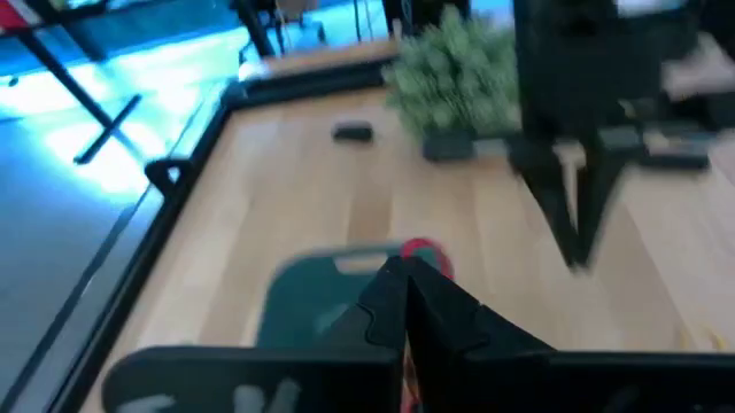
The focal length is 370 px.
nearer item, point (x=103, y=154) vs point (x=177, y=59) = point (x=103, y=154)
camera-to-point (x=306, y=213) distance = 0.45m
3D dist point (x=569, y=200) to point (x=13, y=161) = 3.96m
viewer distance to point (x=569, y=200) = 0.23m
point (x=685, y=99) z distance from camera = 0.21m
